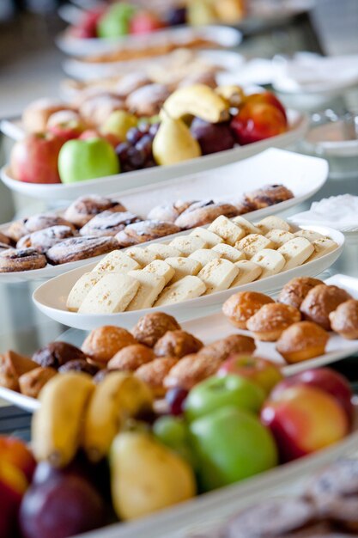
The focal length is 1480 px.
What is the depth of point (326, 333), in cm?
167.7
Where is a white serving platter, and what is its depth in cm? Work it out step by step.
Pixel: (179, 311)
Opposite edges: (43, 311), (339, 254)
Span in the image = √((339 − 43)² + (311 − 254)²) = 301 px
True span ≈ 39.1 cm
Distance = focal length × true span / span in the image = 1480 × 39.1 / 301 = 192.3 cm
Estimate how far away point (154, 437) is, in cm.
133.4
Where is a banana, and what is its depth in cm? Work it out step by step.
Pixel: (60, 418)
Opposite edges: (48, 461), (74, 372)
Span in the image = √((74 − 48)² + (461 − 372)²) = 93 px
True span ≈ 8.3 cm
Distance = focal length × true span / span in the image = 1480 × 8.3 / 93 = 132.1 cm
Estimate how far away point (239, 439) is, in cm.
133.1
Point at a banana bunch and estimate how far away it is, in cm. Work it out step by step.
Pixel: (84, 414)
Opposite edges: (33, 443), (143, 382)
Span in the image = √((143 − 33)² + (443 − 382)²) = 126 px
True span ≈ 11.5 cm
Distance = focal length × true span / span in the image = 1480 × 11.5 / 126 = 135.1 cm
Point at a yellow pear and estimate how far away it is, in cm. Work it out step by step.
Pixel: (147, 475)
Opposite edges: (111, 448), (179, 502)
Span in the image = √((179 − 111)² + (502 − 448)²) = 87 px
True span ≈ 7.7 cm
Distance = focal length × true span / span in the image = 1480 × 7.7 / 87 = 131.0 cm
